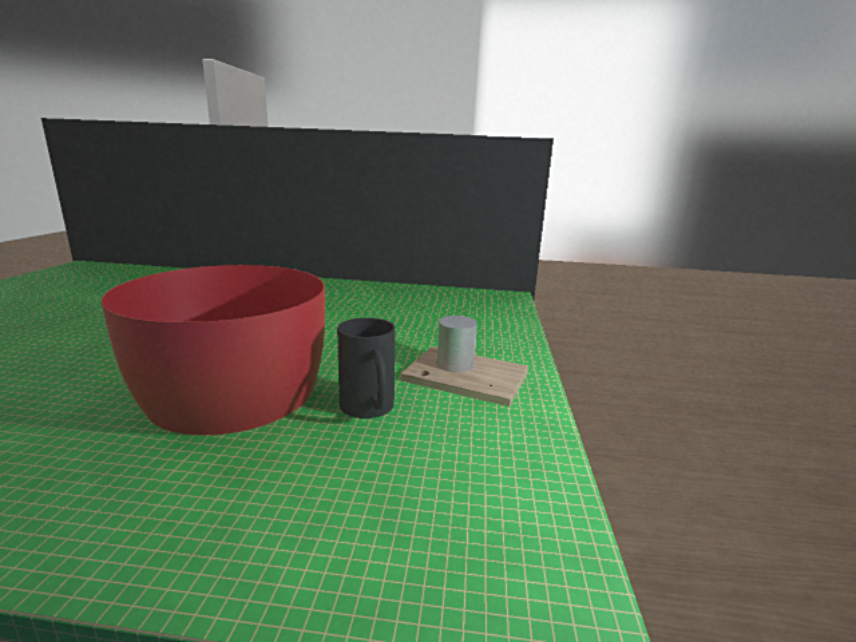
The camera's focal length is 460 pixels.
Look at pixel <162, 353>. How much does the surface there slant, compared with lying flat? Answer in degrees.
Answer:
89
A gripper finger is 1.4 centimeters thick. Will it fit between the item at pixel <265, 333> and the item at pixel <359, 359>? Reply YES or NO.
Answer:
YES
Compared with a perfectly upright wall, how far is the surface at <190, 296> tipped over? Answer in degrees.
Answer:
2
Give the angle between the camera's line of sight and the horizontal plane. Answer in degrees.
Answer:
20
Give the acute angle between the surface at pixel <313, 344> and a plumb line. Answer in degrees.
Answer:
5
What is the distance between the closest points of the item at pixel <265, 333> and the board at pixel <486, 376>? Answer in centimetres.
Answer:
11.0
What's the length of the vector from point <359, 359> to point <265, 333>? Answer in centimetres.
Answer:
10.5
